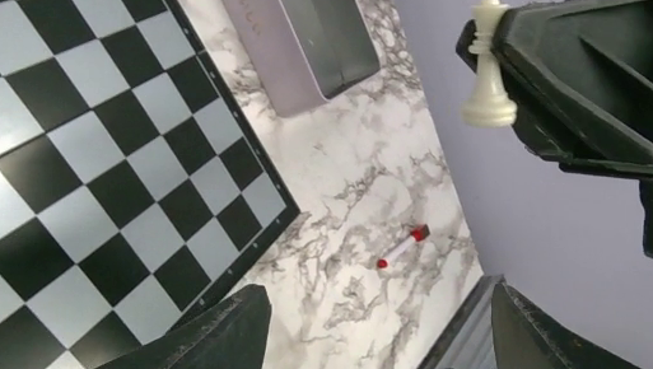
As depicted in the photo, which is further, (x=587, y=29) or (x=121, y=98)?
(x=121, y=98)

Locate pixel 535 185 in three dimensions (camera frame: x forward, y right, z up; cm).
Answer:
(70.8, 27.9, 0.0)

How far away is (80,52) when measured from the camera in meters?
0.345

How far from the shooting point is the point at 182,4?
435mm

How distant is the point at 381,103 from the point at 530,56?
18.15 inches

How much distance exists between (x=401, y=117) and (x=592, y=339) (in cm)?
42.9

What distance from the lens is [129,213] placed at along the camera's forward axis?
0.344m

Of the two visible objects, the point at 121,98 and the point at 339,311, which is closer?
the point at 121,98

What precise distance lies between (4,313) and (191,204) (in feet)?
0.417

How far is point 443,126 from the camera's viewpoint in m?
0.750

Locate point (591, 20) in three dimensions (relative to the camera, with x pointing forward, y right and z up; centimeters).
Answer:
(18.4, 9.2, 5.7)

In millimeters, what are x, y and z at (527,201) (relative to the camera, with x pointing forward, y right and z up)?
(722, 274, -23)

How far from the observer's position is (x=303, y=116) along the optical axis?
0.516m

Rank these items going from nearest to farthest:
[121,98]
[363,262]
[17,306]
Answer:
[17,306] < [121,98] < [363,262]

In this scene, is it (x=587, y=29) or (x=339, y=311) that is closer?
(x=587, y=29)

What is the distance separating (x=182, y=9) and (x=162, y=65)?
2.02 inches

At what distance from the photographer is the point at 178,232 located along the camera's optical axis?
0.366 metres

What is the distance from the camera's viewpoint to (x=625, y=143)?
186mm

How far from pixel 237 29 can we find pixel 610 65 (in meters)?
0.342

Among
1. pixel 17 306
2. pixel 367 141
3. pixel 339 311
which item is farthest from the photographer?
pixel 367 141

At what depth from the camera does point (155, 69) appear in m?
0.382

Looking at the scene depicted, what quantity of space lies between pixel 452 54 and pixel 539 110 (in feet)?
1.773

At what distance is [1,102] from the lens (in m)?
0.305
